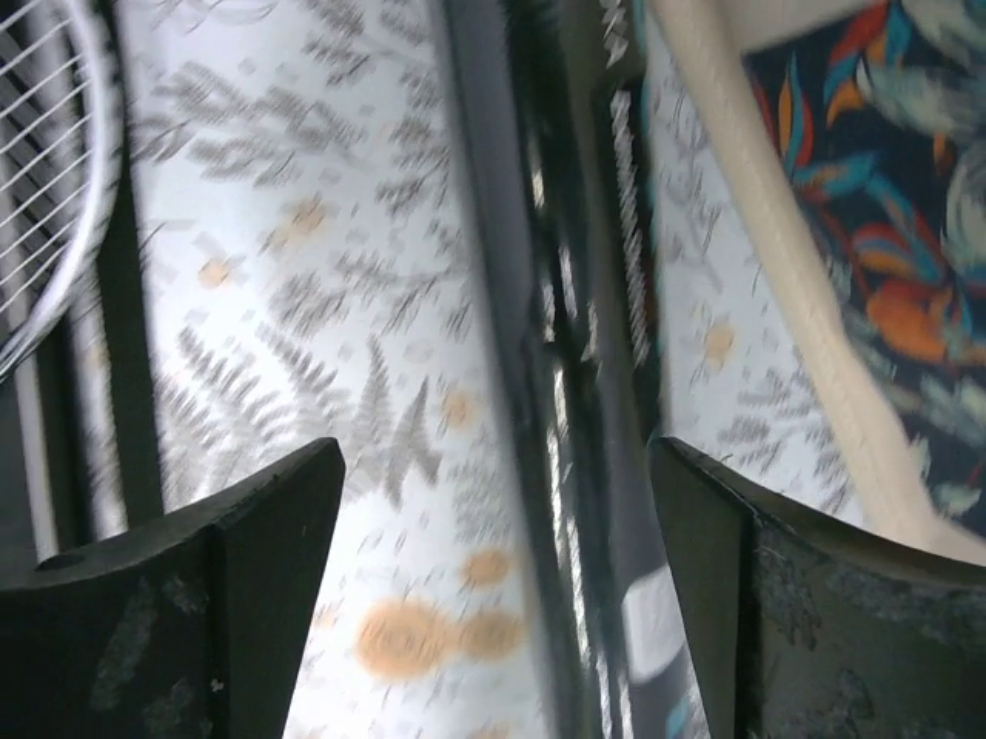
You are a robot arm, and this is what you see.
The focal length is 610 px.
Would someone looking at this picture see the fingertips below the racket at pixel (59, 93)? Yes.
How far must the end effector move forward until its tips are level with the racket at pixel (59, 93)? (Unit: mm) 114mm ahead.
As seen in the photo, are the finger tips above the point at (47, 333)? No.
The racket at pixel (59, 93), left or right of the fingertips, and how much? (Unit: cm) It's 14.0cm to the left.
